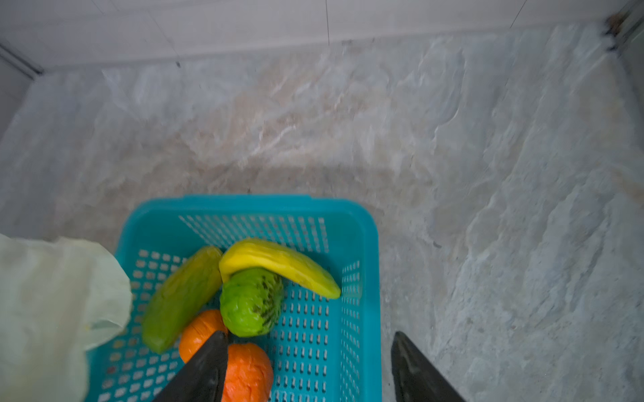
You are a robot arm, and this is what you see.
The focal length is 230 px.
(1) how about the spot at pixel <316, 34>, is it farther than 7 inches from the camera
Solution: Yes
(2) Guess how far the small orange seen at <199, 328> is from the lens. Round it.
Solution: About 25 centimetres
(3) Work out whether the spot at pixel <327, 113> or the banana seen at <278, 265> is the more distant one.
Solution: The spot at pixel <327, 113>
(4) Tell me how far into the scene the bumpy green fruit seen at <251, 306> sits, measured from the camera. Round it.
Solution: About 23 centimetres
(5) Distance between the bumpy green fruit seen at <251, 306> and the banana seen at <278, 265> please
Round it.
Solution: About 5 centimetres
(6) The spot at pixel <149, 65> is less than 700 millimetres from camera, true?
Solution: Yes
